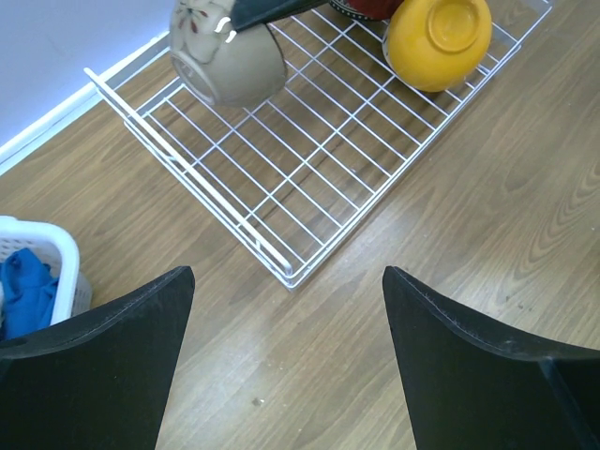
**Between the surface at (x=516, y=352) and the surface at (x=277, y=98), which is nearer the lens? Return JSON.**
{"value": "surface at (x=516, y=352)"}

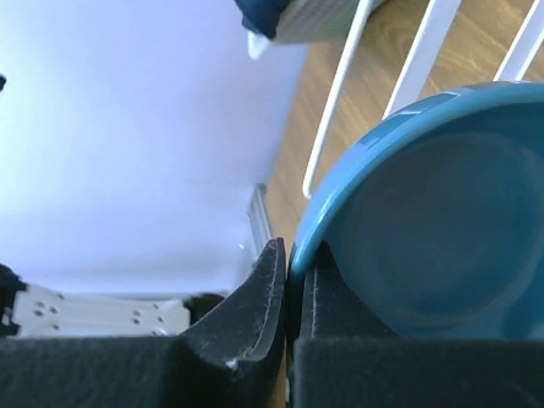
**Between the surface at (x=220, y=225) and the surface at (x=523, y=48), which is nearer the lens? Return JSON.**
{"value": "surface at (x=523, y=48)"}

